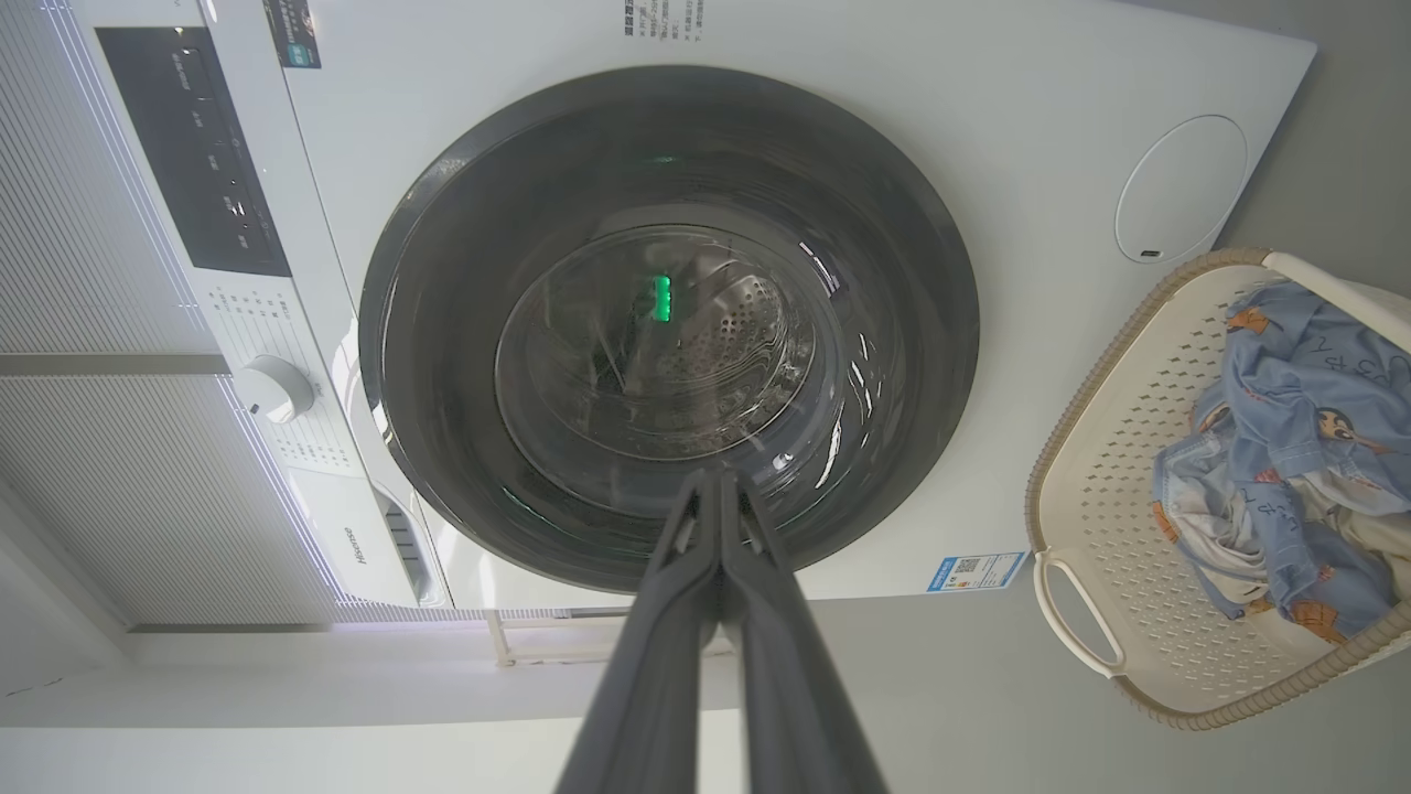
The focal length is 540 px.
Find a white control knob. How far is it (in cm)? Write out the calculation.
Position in the image: (273, 387)
Opposite edges: (248, 364), (299, 415)
Size in the image = √((299 - 248)² + (415 - 364)²) = 72 px
Real size ≈ 5.2 cm
Distance = focal length × real size / size in the image = 540 × 5.2 / 72 = 39.0 cm
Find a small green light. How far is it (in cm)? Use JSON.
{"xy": [661, 298], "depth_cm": 44.8}
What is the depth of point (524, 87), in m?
0.328
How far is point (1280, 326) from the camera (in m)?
0.304
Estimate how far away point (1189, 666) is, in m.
0.375
